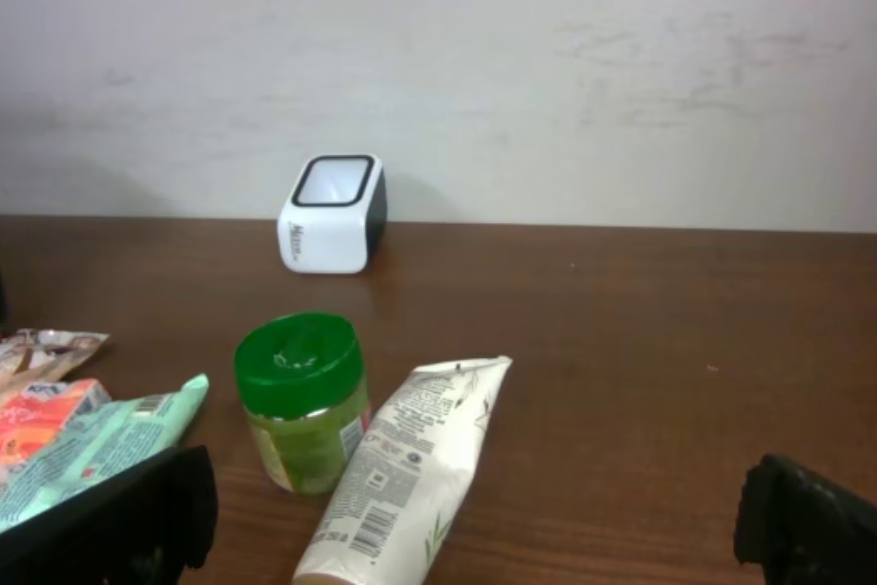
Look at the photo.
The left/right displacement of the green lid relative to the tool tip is 9 centimetres left.
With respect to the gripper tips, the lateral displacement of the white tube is 3 centimetres left.
